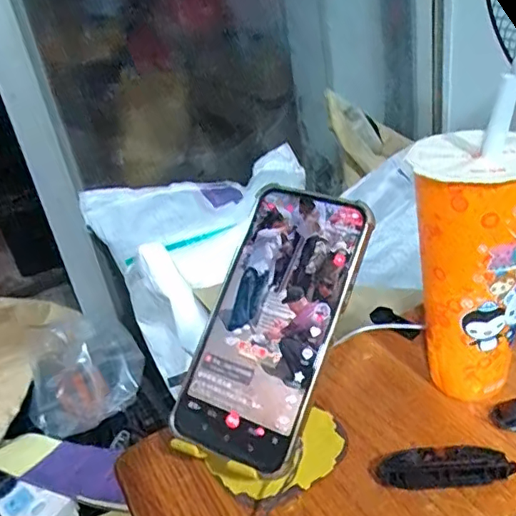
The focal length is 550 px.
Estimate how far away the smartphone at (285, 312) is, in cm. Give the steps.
Opposite edges: (322, 195), (223, 457)
True span parallel to the image plane ≈ 17.2 cm
Span in the image = √((322 - 223)² + (457 - 195)²) = 280 px
Depth = focal length × true span / span in the image = 550 × 17.2 / 280 = 33.8 cm
